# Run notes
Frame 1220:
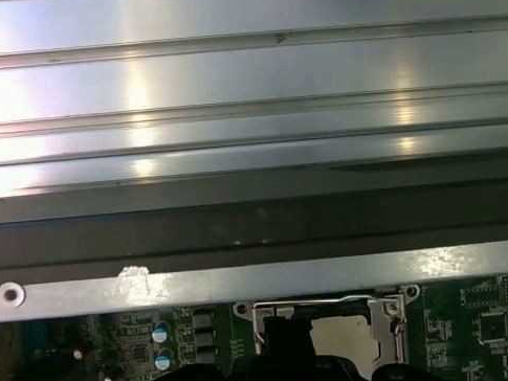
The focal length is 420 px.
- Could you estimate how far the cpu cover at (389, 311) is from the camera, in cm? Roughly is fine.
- 22 cm
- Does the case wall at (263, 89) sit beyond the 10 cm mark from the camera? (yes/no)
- yes
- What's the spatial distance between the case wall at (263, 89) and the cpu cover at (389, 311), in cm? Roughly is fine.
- 14 cm
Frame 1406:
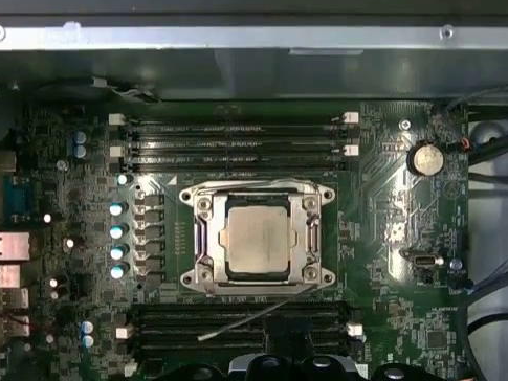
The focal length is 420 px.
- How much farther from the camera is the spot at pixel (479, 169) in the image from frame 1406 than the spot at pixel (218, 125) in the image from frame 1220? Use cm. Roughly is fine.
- 4 cm
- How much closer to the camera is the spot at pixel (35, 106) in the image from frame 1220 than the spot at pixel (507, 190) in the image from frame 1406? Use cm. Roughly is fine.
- 5 cm
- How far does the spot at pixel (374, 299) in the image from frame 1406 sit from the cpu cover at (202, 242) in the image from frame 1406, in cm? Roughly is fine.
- 12 cm
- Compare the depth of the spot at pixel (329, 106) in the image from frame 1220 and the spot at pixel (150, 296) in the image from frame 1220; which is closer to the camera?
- the spot at pixel (150, 296) in the image from frame 1220
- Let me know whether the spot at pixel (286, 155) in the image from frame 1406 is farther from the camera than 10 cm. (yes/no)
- yes
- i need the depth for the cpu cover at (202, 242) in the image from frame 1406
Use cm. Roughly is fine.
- 27 cm
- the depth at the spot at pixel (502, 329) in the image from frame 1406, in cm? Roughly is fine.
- 30 cm
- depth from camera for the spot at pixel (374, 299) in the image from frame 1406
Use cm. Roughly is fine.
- 28 cm
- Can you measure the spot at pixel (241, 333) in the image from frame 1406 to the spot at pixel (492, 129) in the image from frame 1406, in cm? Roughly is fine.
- 23 cm
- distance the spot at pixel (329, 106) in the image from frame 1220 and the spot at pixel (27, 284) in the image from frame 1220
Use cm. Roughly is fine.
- 21 cm
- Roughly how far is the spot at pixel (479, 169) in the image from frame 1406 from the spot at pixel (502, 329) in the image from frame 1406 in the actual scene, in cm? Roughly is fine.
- 12 cm
